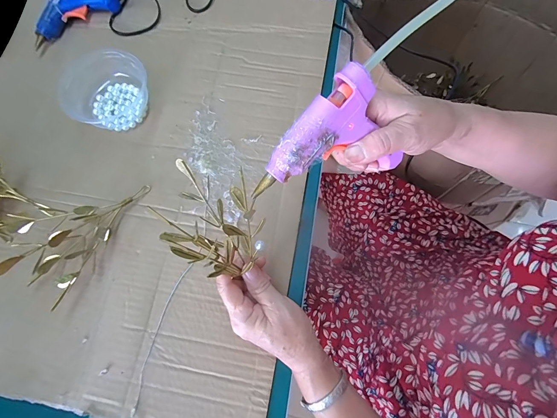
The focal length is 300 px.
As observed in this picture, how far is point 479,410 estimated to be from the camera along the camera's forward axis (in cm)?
22.3

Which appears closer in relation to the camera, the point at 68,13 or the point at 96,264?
the point at 96,264

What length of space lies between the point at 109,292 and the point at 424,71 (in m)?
1.025

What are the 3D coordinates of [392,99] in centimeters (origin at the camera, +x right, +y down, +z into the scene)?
(9.2, -8.9, 24.5)

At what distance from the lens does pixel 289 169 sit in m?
0.231

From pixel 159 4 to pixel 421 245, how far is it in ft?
1.920

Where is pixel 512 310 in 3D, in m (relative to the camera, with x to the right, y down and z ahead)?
(0.188, 0.082, 0.243)

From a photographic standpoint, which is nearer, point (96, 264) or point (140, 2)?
point (96, 264)

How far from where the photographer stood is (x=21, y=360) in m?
0.329

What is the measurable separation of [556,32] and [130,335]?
1.105m

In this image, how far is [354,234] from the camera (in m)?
0.587

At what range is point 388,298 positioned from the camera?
0.464m

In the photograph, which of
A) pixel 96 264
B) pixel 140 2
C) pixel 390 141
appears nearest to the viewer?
pixel 390 141

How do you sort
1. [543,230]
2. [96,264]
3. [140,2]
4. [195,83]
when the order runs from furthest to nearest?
[140,2] > [195,83] > [96,264] > [543,230]

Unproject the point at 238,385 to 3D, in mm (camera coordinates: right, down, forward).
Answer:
(-43, 188, 321)

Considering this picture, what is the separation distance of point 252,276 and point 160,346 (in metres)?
0.139

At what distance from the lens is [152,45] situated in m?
0.474

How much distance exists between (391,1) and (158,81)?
0.716m

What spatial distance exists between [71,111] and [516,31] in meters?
1.053

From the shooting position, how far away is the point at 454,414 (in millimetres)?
238

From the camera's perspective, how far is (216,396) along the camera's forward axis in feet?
1.040

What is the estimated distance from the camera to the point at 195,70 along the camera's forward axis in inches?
17.88

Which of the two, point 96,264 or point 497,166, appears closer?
point 497,166
